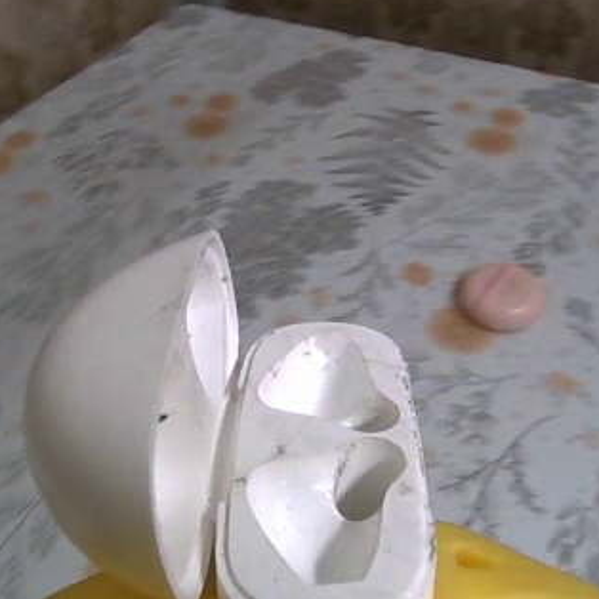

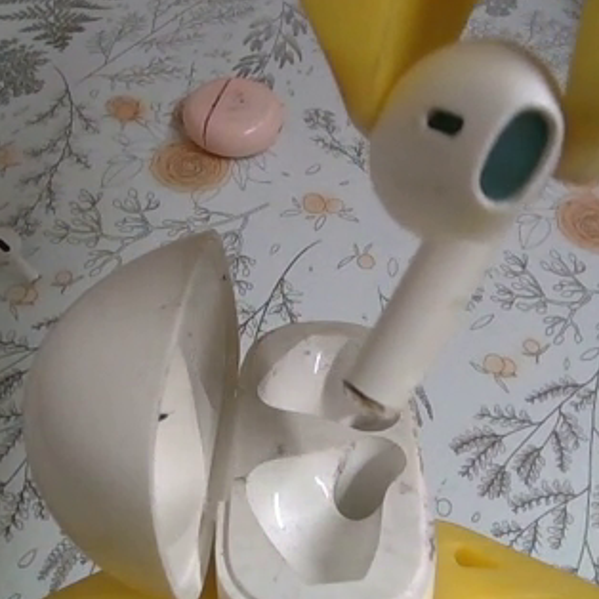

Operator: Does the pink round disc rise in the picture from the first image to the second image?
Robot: yes
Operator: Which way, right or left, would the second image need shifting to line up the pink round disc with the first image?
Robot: right
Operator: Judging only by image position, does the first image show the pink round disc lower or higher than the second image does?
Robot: lower
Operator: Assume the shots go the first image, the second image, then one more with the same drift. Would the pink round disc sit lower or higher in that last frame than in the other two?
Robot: higher
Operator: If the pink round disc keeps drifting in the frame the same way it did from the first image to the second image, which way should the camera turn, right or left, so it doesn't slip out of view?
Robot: left
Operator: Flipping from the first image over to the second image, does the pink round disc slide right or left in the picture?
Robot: left
